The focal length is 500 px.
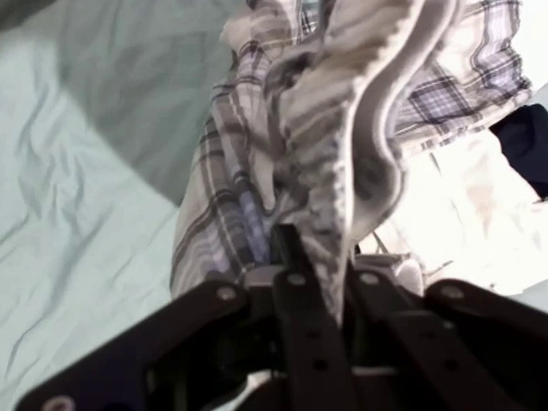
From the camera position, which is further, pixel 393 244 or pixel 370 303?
pixel 393 244

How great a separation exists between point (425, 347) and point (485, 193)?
571mm

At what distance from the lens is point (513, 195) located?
2.063ft

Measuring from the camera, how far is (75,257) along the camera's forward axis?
637 millimetres

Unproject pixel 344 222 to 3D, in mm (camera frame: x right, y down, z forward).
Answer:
(18, 4, 138)

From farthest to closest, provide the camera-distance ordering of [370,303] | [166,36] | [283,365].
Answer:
[166,36] → [370,303] → [283,365]

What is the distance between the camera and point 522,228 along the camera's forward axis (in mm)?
626

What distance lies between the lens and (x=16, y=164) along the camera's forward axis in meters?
0.596

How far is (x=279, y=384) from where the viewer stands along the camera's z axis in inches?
3.67

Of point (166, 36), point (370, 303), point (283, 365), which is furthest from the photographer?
point (166, 36)

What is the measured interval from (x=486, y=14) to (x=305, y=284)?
2.176ft

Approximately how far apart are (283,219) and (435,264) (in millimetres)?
508

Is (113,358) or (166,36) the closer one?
(113,358)

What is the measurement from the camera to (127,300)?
0.666 metres

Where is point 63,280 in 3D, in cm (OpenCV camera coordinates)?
(-27.7, 9.9, 63.9)

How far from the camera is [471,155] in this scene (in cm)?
62.8

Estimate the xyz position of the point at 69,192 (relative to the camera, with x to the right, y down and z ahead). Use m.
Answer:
(-0.261, -0.017, 0.619)

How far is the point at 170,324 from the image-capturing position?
0.347ft

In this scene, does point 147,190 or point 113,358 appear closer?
point 113,358

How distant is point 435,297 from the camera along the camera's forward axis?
0.126 meters

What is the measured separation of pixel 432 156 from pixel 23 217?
19.90 inches

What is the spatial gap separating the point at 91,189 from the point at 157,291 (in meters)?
0.164

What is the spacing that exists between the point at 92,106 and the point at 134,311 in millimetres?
279
